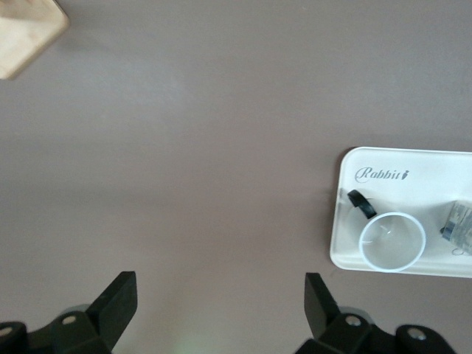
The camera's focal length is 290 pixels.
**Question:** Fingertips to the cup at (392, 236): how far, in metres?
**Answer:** 0.434 m

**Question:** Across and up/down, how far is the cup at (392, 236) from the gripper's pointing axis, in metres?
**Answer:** right by 0.279 m / down by 0.065 m

